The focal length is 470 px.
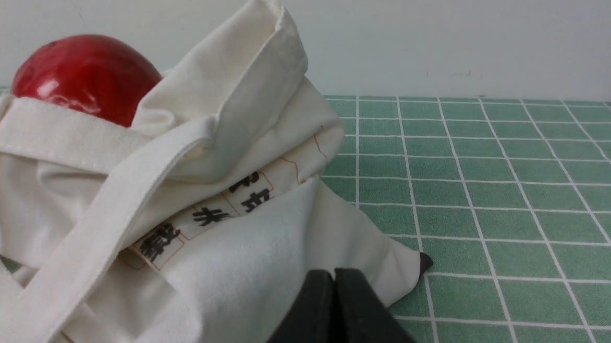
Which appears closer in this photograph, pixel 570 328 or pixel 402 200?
pixel 570 328

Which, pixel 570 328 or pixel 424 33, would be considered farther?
pixel 424 33

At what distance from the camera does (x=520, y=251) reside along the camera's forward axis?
371 millimetres

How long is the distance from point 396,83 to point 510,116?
13.6cm

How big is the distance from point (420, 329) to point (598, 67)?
42.0cm

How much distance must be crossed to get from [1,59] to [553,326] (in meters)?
0.618

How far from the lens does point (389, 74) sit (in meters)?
0.567

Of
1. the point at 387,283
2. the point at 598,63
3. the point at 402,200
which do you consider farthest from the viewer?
the point at 598,63

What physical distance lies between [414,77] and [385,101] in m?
0.045

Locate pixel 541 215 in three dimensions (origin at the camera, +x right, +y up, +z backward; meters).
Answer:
(0.203, -0.038, -0.406)

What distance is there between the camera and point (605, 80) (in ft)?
1.834

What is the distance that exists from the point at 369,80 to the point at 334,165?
0.530ft

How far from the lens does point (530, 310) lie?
325 mm

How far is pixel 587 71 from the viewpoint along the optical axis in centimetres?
55.2

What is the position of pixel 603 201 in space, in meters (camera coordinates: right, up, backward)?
(0.267, -0.027, -0.423)

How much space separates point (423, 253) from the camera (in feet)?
1.151

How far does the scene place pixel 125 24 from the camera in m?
0.523

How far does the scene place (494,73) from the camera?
1.828 feet

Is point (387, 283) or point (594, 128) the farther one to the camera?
point (594, 128)

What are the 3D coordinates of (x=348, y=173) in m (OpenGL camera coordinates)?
(0.041, -0.002, -0.450)

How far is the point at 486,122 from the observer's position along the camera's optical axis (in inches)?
20.99

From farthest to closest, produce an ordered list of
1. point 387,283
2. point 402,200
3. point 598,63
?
point 598,63 → point 402,200 → point 387,283

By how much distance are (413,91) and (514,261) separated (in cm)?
27.5
